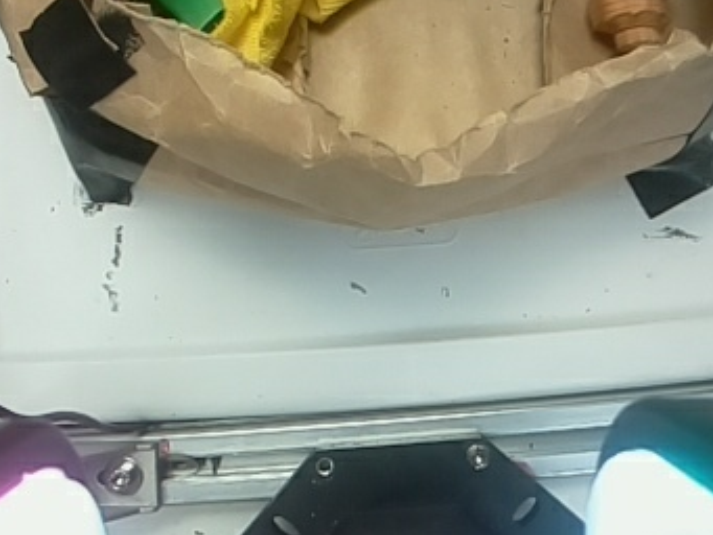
- Is the distance from the camera to point (674,324) smaller than the distance from the camera to point (534,115)?
- No.
- How far into the scene is point (7,111), counting from the camera? [centimetres]
- 29.3cm.
- What depth would a depth sensor at the camera report for the white plastic lid at (519,308)? [centimetres]
- 29.6cm.
- From where this photo was taken, how far away is point (699,285)? [centimetres]
- 29.7cm.
- Tell me the distance from the viewpoint to point (463,256). [centimetres]
- 29.6cm.
- camera to point (507,427) distance pls
[centimetres]
- 29.5cm.
- Measure how far the white plastic lid at (519,308) and point (7,111) are from each other. [centimetres]
- 24.0cm.
- Point (465,285) — depth? [centimetres]
- 29.5cm.
